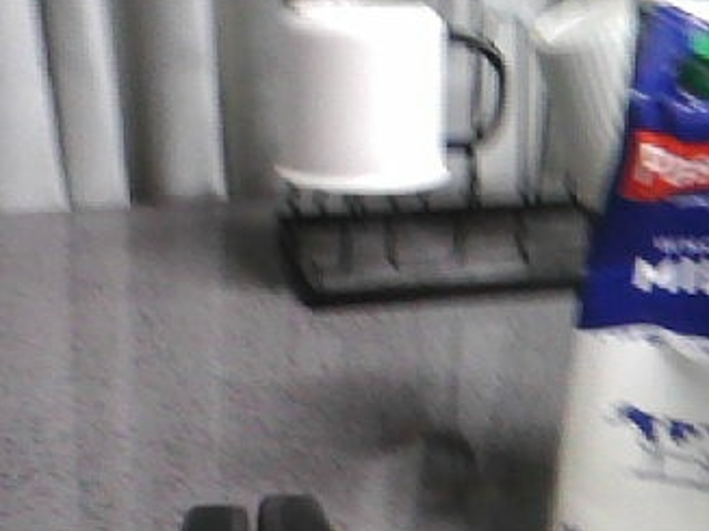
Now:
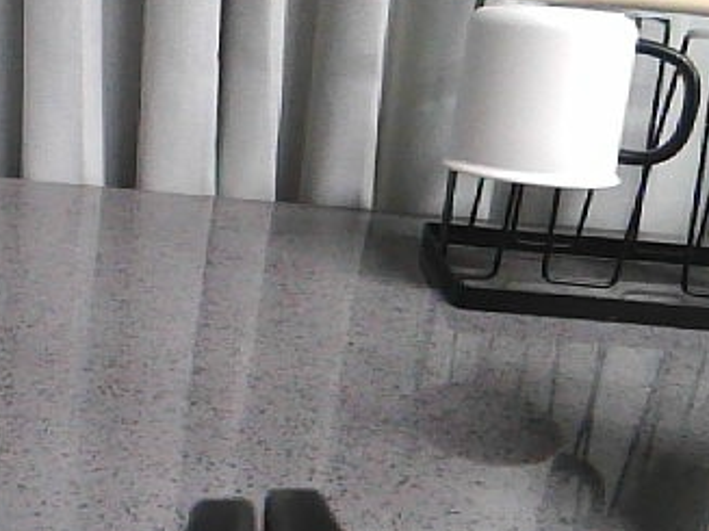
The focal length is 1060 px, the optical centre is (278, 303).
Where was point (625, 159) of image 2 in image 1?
[450, 142]
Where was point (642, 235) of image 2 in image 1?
[483, 200]
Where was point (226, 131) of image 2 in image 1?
[66, 141]
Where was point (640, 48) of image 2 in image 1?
[450, 35]
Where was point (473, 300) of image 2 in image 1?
[328, 301]
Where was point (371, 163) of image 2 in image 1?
[218, 151]
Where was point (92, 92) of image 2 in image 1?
out of view
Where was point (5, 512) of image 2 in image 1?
out of view
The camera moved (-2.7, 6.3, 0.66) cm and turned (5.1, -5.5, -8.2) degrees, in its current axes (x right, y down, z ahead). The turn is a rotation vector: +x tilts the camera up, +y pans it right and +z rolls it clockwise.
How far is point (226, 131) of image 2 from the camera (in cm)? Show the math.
In image 1: (66, 141)
Lens distortion: small
Corrected for the turn = (66, 141) rotated by (-5.1, 5.5, 8.2) degrees = (189, 217)
Disparity in y = 217 − 131 = 86 px
Pixels from centre = 217 − 303 = -86 px
Depth = (focal length × move down − pixels from centre × move ahead) ÷ disparity = (1060 × 6.3 − (-86) × 0.66) ÷ 86 = (6678 − (-56.76)) ÷ 86 = 6734.76 ÷ 86 = 78.3 cm
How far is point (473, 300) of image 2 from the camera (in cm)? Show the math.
In image 1: (328, 301)
Lens distortion: small
Corrected for the turn = (328, 301) rotated by (-5.1, 5.5, 8.2) degrees = (424, 410)
Disparity in y = 410 − 300 = 110 px
Pixels from centre = 410 − 303 = 107 px
Depth = (focal length × move down − pixels from centre × move ahead) ÷ disparity = (1060 × 6.3 − 107 × 0.66) ÷ 110 = (6678 − 70.62) ÷ 110 = 6607.38 ÷ 110 = 60.1 cm
